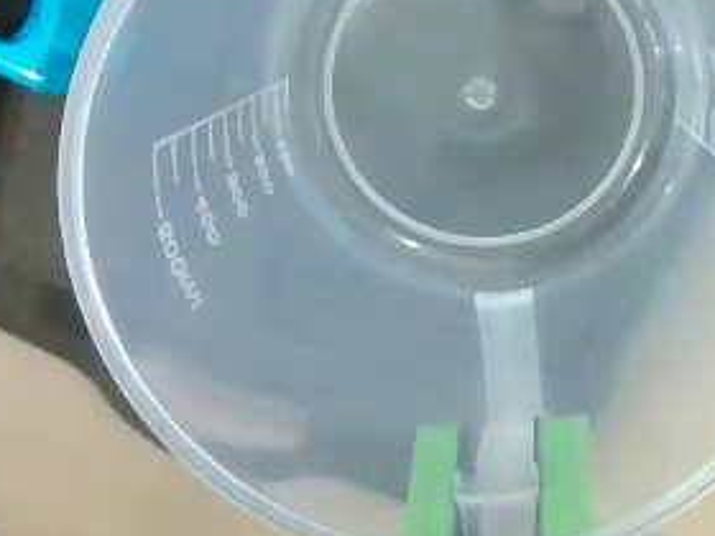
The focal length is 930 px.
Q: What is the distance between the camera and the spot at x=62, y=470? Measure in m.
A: Looks like 0.447 m.
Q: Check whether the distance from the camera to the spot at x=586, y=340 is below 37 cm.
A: yep
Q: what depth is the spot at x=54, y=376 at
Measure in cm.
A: About 42.4 cm from the camera.
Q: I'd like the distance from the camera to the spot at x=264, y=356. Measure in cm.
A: It's 14.2 cm away.
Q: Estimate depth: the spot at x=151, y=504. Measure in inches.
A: 17.5 in, roughly.
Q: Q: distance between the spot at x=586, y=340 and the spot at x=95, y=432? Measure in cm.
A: It comes to 32.6 cm.
